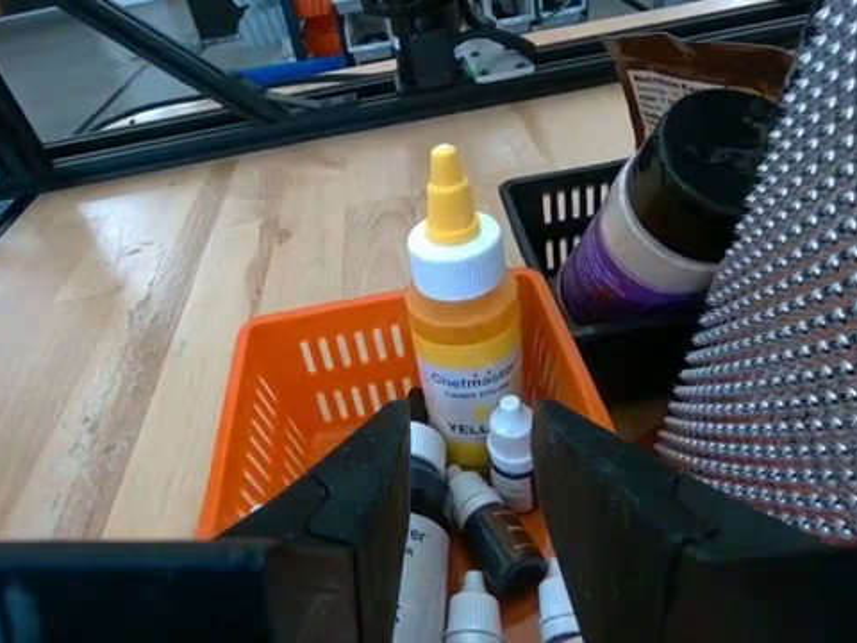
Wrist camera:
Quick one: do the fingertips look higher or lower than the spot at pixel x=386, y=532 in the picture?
higher
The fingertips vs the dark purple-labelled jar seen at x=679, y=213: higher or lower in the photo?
lower
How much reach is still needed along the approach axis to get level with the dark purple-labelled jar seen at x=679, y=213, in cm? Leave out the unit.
6.2
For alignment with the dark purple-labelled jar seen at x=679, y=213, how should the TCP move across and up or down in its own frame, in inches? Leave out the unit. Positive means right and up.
[+2.4, +1.2]
